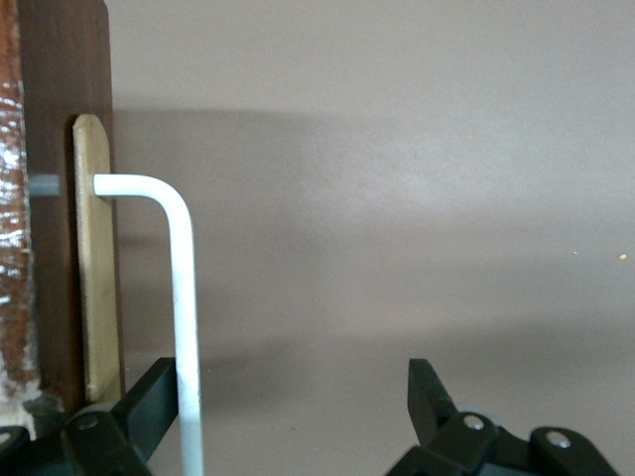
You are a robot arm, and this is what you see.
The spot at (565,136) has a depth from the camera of 12in.
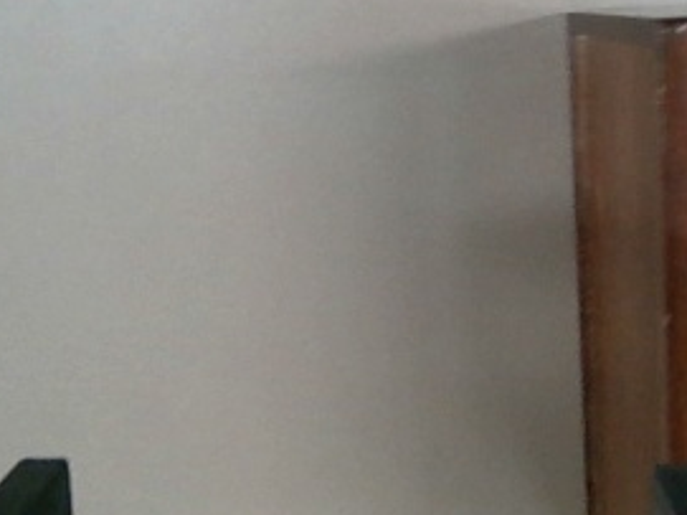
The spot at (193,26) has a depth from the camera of 22in.
